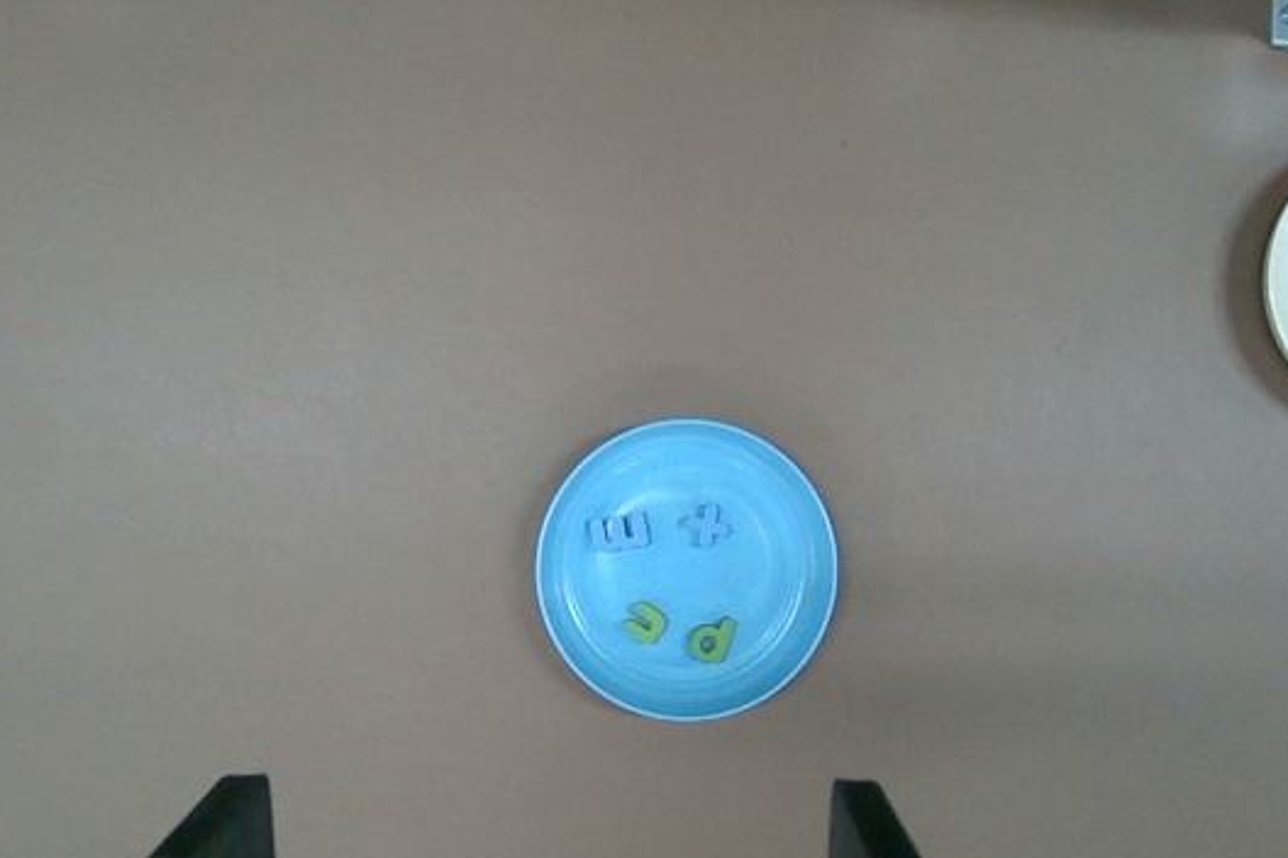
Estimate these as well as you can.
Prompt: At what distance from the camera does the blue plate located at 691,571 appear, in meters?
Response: 0.646 m

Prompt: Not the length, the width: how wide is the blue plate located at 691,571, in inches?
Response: 7.9 in

